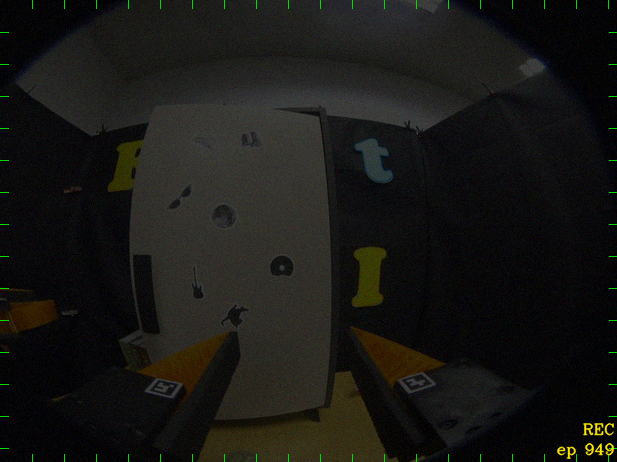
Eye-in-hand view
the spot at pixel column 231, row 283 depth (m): 0.35
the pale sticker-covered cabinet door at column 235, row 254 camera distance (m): 0.36
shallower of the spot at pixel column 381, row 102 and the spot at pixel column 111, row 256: spot at pixel column 111, row 256
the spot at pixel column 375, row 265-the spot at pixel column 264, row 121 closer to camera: spot at pixel column 264, row 121
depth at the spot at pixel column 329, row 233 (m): 0.42
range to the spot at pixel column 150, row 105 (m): 0.76
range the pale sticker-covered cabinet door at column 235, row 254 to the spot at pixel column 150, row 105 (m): 1.13
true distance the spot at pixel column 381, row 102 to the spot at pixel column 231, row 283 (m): 1.44
